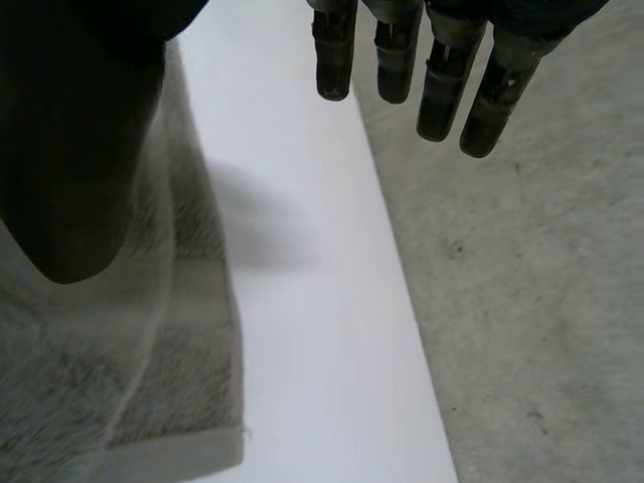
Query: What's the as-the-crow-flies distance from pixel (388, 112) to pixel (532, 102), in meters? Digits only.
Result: 0.179
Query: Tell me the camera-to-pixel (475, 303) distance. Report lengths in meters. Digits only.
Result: 0.479
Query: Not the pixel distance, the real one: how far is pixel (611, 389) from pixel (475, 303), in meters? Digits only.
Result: 0.155
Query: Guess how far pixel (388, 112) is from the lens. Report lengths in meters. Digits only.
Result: 0.552
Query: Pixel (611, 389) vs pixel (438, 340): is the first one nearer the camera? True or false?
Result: True.
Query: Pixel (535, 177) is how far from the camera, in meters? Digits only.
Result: 0.452
